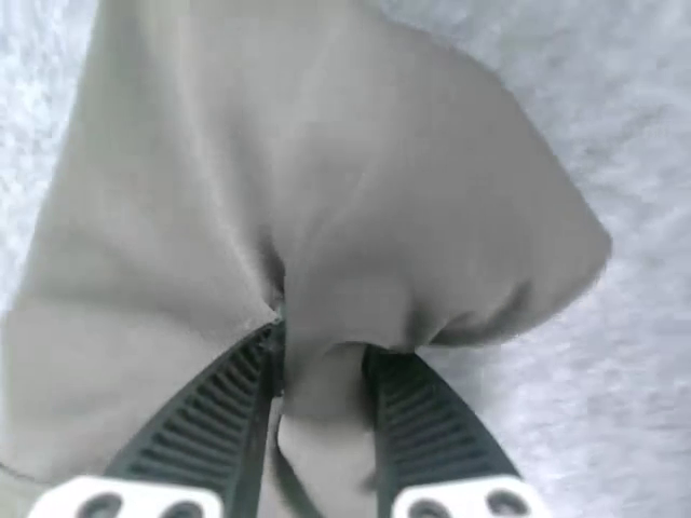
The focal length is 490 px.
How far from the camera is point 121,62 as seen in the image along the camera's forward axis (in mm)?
132

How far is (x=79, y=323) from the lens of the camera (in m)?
0.164

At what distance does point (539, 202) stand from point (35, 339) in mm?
170

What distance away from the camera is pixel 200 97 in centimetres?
13.3

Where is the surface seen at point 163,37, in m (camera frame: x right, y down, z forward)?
(-0.050, -0.058, 0.128)

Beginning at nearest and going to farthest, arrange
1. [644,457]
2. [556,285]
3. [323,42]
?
[323,42] → [556,285] → [644,457]

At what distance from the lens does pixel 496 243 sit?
141 millimetres

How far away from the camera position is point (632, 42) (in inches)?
5.20

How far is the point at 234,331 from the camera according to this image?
0.524ft

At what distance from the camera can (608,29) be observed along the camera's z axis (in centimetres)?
13.1

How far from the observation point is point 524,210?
13.9 centimetres

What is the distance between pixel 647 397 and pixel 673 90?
10.4 centimetres

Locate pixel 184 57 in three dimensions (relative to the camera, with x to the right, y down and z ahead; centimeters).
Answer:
(-4.5, -5.3, 12.9)

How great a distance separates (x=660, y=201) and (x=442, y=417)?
0.103 m

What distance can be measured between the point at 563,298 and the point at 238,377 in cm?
10.3

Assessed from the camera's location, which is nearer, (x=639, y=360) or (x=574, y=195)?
(x=574, y=195)

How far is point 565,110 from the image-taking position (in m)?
0.139

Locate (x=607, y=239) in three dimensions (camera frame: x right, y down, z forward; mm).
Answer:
(77, -6, 150)

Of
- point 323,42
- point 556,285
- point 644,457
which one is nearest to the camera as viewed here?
point 323,42

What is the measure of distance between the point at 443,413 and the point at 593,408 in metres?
0.107

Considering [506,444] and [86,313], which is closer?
[86,313]

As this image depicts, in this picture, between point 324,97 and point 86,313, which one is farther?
point 86,313

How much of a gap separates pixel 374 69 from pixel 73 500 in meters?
0.112
